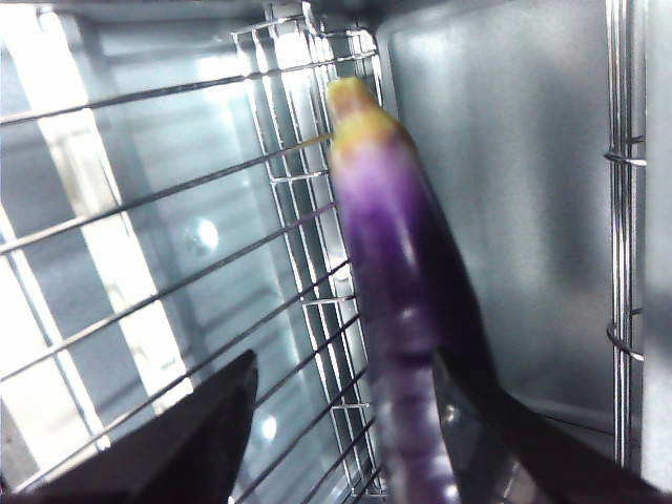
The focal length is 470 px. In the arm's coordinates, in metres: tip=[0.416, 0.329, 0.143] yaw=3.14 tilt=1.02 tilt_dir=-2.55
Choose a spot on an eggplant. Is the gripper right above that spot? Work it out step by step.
Eggplant: at (394, 263)
Where the gripper would land: (118, 344)
Offset right in the image ~ 0.012 m
Offset up in the image ~ 0.027 m
Image right, in the arm's axes = (cos(yaw), sin(yaw)) = (cos(3.14), sin(3.14)) = (-1.000, 0.002)
Image up, in the arm's axes = (-sin(yaw), cos(yaw)) = (-0.002, -1.000)
Move = offset right * image right + offset up * image up = 0.012 * (-1.000, 0.002) + 0.027 * (-0.002, -1.000) = (-0.012, -0.027) m
Target = tip + move = (0.416, 0.329) + (-0.012, -0.027) = (0.404, 0.302) m
Length of the move = sqrt((-0.012)**2 + (-0.027)**2) = 0.030 m
Lined up (within 0.02 m)? 0.030 >= 0.02, so no
